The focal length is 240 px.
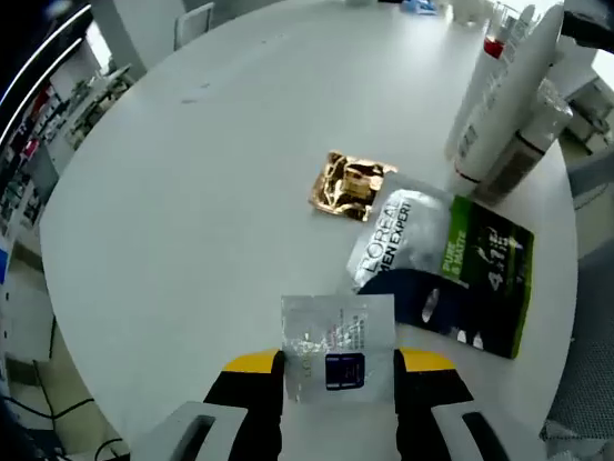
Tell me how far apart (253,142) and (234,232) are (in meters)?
0.104

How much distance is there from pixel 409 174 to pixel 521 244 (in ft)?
0.401

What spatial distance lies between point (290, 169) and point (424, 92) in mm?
210

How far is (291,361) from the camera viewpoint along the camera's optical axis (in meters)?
0.115

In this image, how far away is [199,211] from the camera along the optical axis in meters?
0.206

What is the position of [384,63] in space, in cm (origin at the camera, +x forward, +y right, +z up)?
(28.4, 11.2, 26.4)

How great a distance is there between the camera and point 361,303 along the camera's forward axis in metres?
0.120

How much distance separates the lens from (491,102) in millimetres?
88

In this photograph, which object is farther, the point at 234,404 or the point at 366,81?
the point at 366,81

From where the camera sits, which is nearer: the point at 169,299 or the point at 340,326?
the point at 340,326

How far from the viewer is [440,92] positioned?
0.239 meters

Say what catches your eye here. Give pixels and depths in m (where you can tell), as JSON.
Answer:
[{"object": "round white table", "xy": [207, 189], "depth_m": 0.216}, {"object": "clear plastic sachet", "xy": [339, 347]}, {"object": "green-black pouch", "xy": [451, 271], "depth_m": 0.143}, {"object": "crumpled gold foil packet", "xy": [351, 186], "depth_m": 0.189}]

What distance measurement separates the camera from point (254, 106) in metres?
0.266

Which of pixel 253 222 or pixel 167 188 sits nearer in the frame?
pixel 253 222

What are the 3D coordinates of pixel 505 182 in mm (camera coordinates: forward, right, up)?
(132, 153, 42)

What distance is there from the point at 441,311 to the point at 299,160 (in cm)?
17.3

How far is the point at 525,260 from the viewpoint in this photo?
0.134 meters

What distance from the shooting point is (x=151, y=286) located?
18.2 cm
